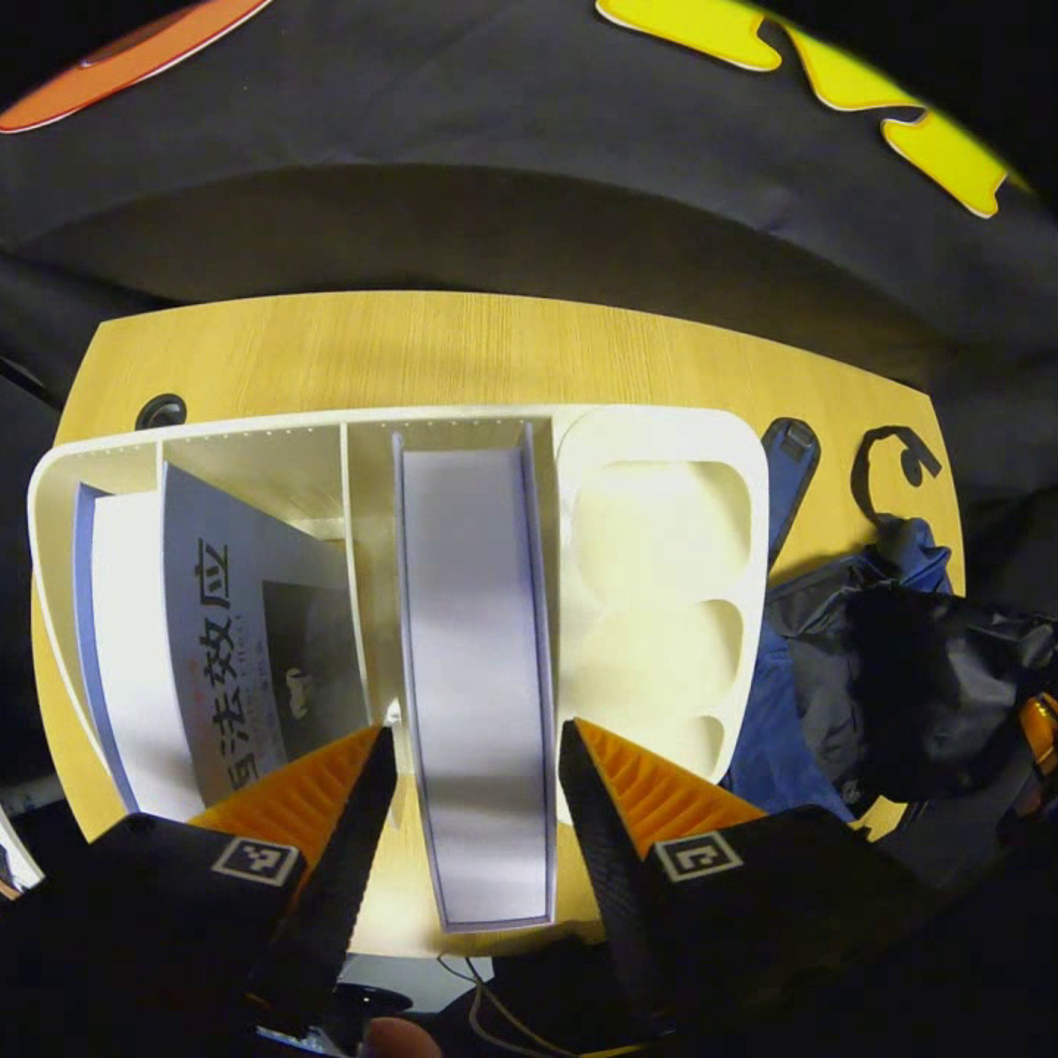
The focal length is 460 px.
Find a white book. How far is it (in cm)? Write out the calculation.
Position in the image: (478, 670)
Endpoints: (406, 685), (550, 678)
Size in pixels = √((550 - 406)² + (685 - 678)²) = 144 px
Physical size ≈ 3.9 cm
Depth = focal length · physical size / size in pixels = 460 · 3.9 / 144 = 12.5 cm
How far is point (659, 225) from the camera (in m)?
0.27
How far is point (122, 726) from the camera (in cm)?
8.4
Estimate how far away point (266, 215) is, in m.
0.25
